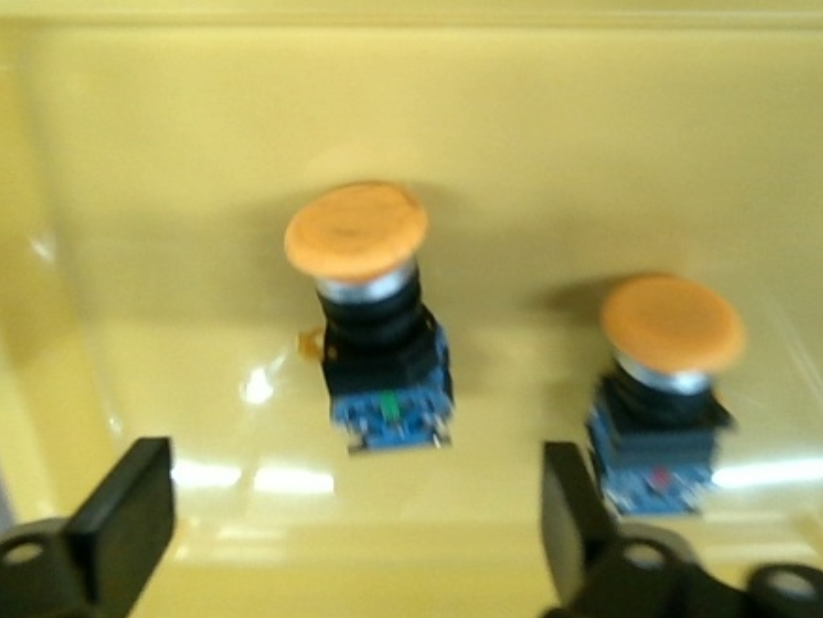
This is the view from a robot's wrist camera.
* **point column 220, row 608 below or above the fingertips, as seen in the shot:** Below.
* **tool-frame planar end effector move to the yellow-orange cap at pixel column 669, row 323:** Right by 8.6 cm; up by 1.9 cm.
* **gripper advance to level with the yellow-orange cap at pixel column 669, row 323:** 5.1 cm.
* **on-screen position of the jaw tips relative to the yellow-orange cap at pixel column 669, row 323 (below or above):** Below.
